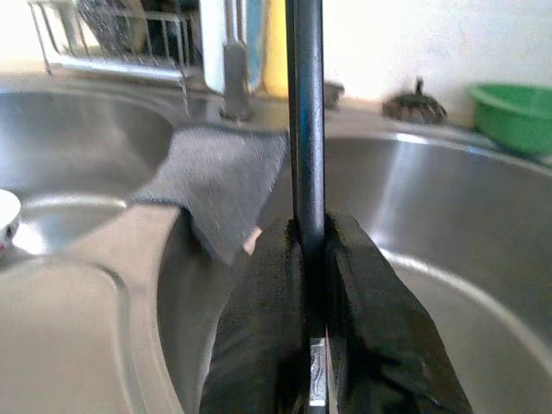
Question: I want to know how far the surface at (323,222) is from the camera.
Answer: Around 0.087 m.

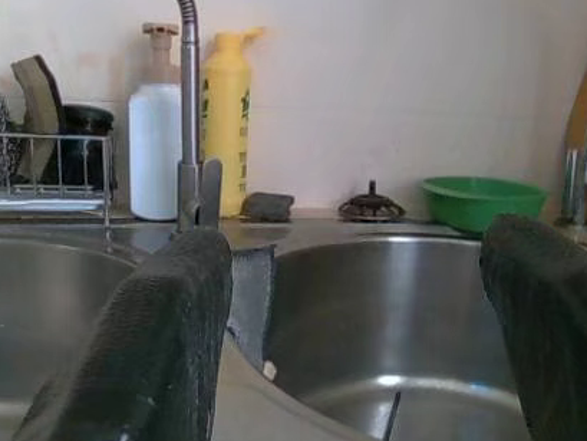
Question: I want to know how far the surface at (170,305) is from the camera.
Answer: Around 0.069 m.

